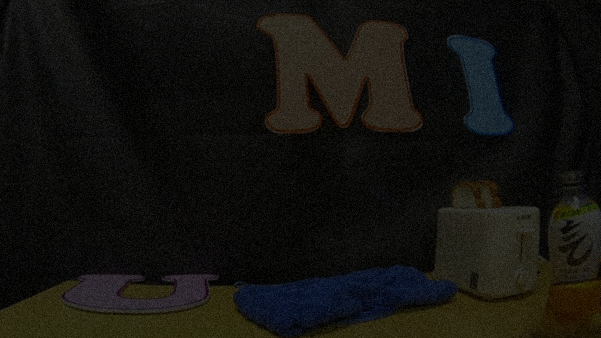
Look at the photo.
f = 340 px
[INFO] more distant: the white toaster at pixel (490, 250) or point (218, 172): point (218, 172)
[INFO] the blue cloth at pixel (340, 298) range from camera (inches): 16.3
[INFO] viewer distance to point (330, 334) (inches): 14.7
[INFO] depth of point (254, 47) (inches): 27.5
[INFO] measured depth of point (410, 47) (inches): 30.2
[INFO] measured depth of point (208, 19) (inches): 27.2
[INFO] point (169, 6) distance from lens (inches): 26.7
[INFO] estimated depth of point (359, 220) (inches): 28.2
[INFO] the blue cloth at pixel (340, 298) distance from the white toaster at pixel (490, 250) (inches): 10.2
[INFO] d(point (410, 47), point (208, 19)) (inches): 19.2
